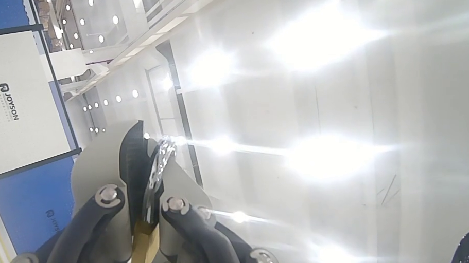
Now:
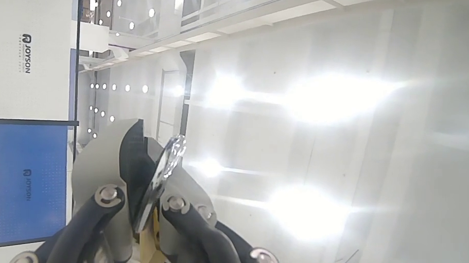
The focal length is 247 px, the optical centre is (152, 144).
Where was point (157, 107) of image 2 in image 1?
[152, 106]
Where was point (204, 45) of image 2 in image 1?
[175, 32]
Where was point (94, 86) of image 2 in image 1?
[87, 108]
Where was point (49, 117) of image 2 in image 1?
[52, 153]
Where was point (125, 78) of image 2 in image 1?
[113, 90]
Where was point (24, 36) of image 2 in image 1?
[1, 86]
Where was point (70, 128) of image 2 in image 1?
[75, 156]
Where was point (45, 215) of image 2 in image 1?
hidden
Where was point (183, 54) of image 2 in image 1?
[159, 47]
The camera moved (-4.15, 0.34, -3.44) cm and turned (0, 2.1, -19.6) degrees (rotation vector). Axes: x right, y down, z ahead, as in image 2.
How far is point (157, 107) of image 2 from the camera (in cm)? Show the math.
Match in image 1: (152, 106)
Lens distortion: small
With the camera's turn undone = (152, 106) rotated by (0, -2.1, 19.6) degrees = (156, 107)
Disparity in x = 156 − 157 = -1 px, too small to triangulate
Depth ≈ 710.2 cm
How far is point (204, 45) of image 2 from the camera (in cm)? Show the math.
Match in image 1: (175, 32)
Lens distortion: small
With the camera's turn undone = (175, 32) rotated by (0, -2.1, 19.6) degrees = (202, 45)
Disparity in x = 202 − 204 = -2 px, too small to triangulate
Depth ≈ 574.2 cm
